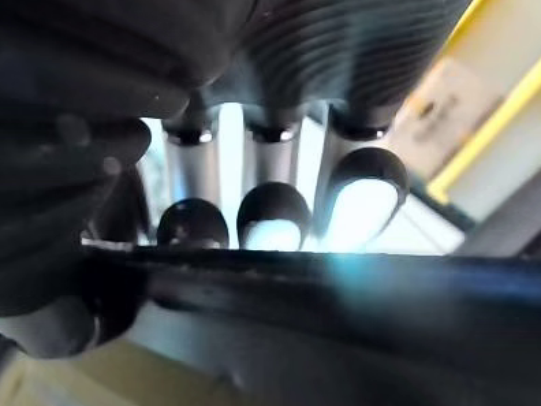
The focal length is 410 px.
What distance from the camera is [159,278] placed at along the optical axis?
81 mm

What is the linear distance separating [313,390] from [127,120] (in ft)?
0.168

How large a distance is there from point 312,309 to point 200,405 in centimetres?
3.3

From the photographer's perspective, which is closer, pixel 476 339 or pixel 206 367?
pixel 476 339

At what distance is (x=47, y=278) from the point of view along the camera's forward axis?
7.3 centimetres

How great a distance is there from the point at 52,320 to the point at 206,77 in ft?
0.187

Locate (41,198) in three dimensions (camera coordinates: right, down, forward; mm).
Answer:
(-35, -1, 60)

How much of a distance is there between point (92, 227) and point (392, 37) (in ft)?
0.276

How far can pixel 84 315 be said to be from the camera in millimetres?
84

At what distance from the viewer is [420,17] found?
3.31 inches

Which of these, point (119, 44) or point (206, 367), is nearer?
point (119, 44)

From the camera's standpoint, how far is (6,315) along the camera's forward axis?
0.072 metres

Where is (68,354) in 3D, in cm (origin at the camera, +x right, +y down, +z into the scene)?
(-4.5, 3.4, 8.5)

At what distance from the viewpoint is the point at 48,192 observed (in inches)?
2.38

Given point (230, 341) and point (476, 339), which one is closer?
point (476, 339)

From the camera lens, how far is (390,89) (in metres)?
0.103

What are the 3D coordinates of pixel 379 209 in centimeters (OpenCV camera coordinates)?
(3.0, 0.3, 12.6)

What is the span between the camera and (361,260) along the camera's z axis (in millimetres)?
63

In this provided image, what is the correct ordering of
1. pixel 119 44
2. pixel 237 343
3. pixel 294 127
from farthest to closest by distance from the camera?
pixel 294 127 > pixel 237 343 > pixel 119 44

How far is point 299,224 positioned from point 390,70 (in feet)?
0.153

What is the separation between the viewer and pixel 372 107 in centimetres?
10.9

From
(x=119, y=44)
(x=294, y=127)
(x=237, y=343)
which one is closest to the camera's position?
(x=119, y=44)

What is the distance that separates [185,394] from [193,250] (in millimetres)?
30
